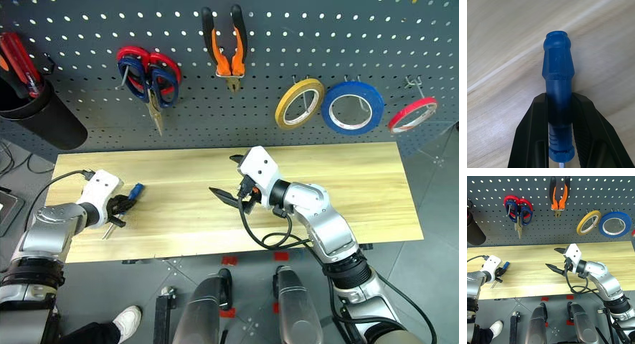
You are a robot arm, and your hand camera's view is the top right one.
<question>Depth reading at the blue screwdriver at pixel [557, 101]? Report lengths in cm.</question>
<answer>about 8.8 centimetres</answer>
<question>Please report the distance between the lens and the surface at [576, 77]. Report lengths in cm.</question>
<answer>about 11.0 centimetres</answer>
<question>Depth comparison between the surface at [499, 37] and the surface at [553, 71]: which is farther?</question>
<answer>the surface at [499, 37]</answer>
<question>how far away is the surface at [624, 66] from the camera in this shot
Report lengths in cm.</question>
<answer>about 10.7 centimetres</answer>
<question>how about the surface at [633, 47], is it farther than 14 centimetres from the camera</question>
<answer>no</answer>
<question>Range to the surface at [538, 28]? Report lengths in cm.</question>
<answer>about 11.8 centimetres</answer>
